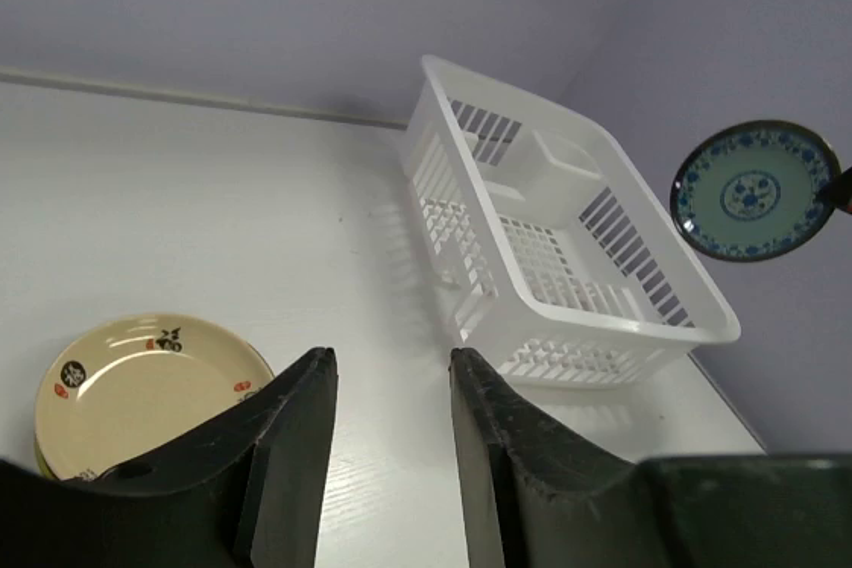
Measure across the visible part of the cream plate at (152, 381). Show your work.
Physical size ≈ 14.1 cm
Edge pixels: (35, 433), (233, 333)
Size in pixels = sqrt((233 - 35)^2 + (433 - 333)^2) = 222 px
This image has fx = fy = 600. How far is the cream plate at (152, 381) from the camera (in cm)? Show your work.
Distance = focal length * physical size / size in pixels = 600 * 14.1 / 222 = 38.1 cm
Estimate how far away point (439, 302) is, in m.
0.652
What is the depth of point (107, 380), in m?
0.406
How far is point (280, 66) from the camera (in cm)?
75.4
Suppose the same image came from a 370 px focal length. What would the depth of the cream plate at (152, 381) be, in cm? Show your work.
Distance = focal length * physical size / size in pixels = 370 * 14.1 / 222 = 23.5 cm
